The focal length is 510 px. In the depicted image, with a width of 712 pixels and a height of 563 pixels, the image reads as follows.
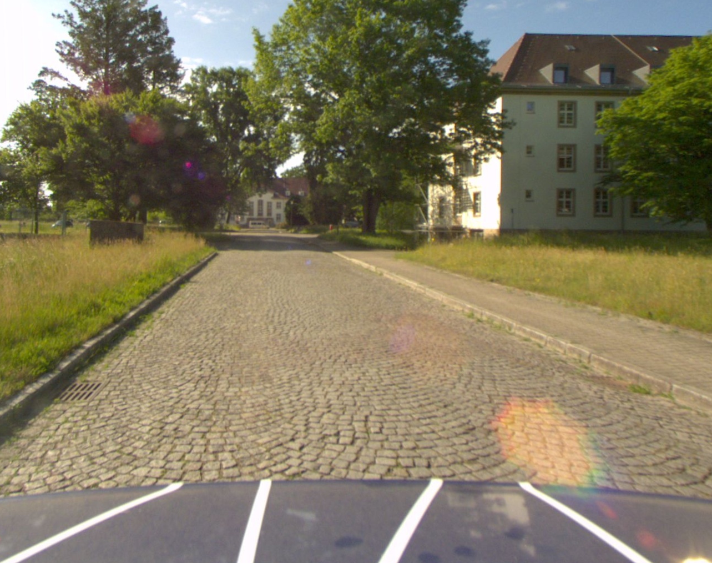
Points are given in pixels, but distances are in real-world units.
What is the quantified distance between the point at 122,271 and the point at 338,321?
5.35 m

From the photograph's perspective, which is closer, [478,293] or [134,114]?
[478,293]

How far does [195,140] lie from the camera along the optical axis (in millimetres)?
34081

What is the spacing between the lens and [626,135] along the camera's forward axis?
35469 millimetres

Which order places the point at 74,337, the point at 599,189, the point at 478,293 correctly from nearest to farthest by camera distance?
the point at 74,337, the point at 478,293, the point at 599,189

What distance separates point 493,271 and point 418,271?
3.38 m

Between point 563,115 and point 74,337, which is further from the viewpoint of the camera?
point 563,115

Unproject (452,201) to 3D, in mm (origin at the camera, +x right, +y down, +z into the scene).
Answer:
(8839, -8019, 51660)

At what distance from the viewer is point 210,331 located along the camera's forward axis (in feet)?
26.0

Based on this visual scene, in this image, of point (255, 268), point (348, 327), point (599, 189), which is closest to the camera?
point (348, 327)

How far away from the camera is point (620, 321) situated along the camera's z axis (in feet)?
29.7

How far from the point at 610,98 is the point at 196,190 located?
33.1 m

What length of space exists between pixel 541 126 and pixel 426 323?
37.0 metres

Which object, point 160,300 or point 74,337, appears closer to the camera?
point 74,337

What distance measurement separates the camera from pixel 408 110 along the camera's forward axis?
30220 mm

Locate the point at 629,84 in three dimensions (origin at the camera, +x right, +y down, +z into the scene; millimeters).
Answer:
(21155, -15854, 43476)

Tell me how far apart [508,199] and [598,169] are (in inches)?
294

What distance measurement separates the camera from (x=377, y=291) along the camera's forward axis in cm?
1326

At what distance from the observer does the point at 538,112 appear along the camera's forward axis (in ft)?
136

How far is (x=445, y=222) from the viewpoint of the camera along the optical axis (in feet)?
176

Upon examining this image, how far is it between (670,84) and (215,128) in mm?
58535

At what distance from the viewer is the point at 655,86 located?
35.9 meters

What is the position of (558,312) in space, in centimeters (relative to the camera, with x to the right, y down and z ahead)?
(361, 52, 1040)
